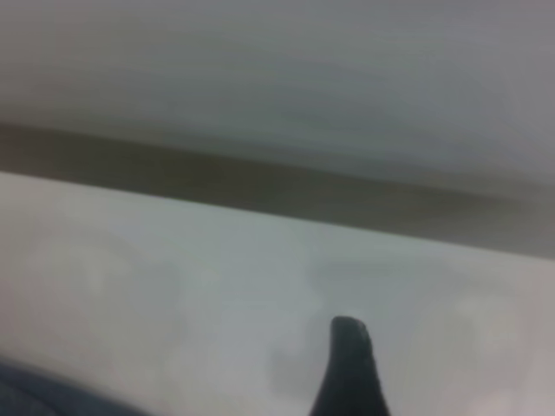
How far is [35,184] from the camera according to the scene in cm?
41.0

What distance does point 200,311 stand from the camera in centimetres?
39.1

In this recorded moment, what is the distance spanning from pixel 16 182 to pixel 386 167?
0.979 feet

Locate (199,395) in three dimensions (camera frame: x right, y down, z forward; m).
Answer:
(-0.051, 0.130, 0.378)

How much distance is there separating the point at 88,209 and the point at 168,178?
70mm

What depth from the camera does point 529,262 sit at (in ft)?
1.361

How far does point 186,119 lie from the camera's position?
0.439m

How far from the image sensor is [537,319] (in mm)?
404

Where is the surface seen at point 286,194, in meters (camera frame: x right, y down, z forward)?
(0.013, -0.016, 0.449)

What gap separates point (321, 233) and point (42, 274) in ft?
0.690

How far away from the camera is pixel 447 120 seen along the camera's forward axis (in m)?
0.446

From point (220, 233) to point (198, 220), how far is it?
0.80 inches

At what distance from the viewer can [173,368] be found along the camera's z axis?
1.252 ft

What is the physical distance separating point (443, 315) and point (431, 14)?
0.246 m

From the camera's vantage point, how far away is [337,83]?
0.438 m

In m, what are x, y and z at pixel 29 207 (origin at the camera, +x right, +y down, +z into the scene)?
(-0.184, -0.004, 0.403)

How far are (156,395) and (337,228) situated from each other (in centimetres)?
18.2

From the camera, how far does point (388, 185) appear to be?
1.484 feet
